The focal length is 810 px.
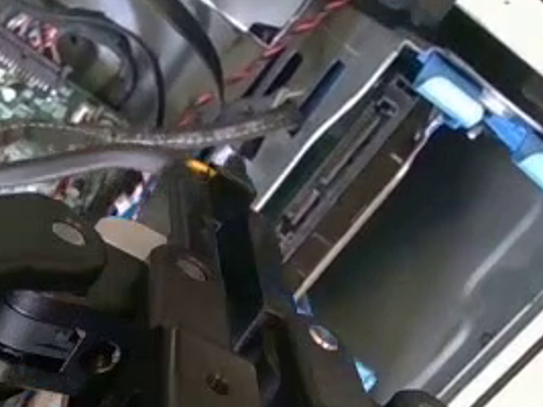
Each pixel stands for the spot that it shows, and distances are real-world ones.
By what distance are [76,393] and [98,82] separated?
231mm

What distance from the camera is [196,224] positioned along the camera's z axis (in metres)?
0.139

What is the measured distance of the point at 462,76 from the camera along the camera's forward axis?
0.639ft

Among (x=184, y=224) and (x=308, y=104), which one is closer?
(x=184, y=224)

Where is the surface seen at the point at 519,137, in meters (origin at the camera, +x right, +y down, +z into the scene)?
(0.061, -0.016, 0.211)

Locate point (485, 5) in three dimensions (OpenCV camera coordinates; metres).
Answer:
(0.043, -0.040, 0.174)

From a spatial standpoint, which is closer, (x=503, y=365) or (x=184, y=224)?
(x=184, y=224)

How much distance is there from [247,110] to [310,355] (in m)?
0.128

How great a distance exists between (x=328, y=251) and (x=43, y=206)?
11.1cm

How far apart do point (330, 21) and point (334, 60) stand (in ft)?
0.084

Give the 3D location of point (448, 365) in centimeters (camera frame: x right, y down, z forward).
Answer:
(4.8, 4.5, 22.7)

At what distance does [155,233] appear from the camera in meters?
0.134

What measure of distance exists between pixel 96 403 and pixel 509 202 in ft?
0.578

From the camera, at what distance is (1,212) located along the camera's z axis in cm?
10.4

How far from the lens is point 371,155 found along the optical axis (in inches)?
8.03

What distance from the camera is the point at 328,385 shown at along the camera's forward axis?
0.373 feet

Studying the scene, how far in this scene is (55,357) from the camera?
0.351ft

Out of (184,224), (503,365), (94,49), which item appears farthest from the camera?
(94,49)

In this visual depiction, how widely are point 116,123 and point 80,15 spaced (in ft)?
0.150

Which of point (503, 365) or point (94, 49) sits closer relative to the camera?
point (503, 365)

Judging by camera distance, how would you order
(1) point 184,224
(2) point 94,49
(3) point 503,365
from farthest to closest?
(2) point 94,49
(3) point 503,365
(1) point 184,224

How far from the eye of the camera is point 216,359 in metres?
0.097

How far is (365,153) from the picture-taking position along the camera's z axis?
20.3 centimetres
